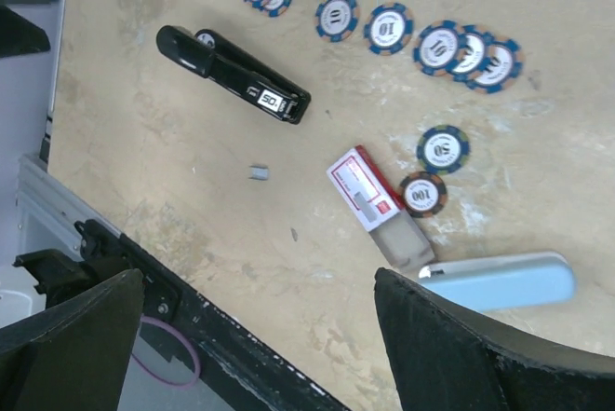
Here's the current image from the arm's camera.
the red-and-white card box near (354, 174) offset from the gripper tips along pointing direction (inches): 7.7
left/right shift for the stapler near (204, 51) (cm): left 4.7
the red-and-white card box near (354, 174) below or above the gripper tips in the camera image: above
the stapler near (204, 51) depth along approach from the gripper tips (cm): 28.2
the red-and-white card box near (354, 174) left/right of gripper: right
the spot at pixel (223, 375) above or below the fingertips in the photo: below
